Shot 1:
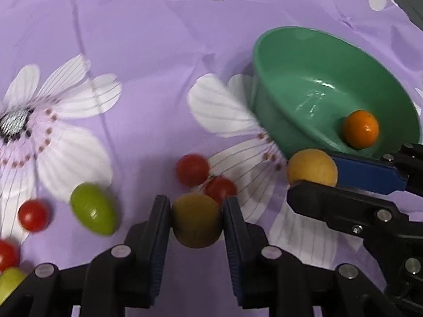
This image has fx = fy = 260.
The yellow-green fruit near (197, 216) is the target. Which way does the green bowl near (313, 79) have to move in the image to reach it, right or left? left
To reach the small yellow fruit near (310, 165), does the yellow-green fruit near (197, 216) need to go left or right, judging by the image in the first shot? right
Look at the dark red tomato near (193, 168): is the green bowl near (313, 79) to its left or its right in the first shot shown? right
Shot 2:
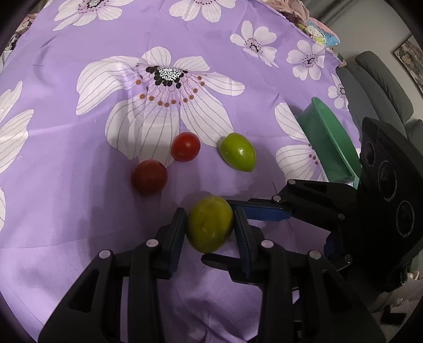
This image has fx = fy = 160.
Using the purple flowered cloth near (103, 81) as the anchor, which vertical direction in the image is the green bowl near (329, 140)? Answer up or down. down
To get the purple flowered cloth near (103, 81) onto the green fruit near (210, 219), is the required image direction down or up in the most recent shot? down
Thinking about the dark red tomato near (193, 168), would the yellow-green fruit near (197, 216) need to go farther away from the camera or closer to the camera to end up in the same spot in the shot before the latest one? farther
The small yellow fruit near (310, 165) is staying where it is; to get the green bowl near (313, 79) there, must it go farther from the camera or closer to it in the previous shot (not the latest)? closer
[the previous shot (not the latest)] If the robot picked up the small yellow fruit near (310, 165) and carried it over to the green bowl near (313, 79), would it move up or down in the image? up
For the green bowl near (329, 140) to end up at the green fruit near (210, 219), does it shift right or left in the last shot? left
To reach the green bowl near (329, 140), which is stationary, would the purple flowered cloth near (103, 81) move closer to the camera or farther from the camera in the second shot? farther
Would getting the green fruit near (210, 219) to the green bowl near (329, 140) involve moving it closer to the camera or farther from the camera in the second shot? farther
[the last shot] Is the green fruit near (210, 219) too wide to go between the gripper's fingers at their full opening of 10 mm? yes
